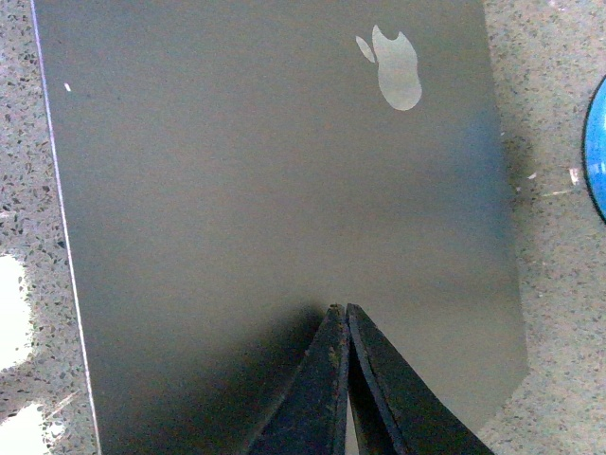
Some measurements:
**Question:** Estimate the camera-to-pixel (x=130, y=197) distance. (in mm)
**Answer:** 73 mm

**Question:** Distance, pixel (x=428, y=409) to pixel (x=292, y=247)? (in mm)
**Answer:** 48 mm

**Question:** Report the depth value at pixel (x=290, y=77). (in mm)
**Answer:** 99 mm

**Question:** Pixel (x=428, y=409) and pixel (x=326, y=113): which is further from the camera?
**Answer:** Pixel (x=326, y=113)

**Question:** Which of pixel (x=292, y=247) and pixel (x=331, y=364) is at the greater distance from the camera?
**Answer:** Pixel (x=292, y=247)

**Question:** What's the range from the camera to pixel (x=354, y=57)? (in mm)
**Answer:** 115 mm

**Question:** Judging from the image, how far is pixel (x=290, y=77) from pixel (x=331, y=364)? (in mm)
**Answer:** 72 mm

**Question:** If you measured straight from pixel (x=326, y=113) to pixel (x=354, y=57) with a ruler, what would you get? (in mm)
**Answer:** 24 mm

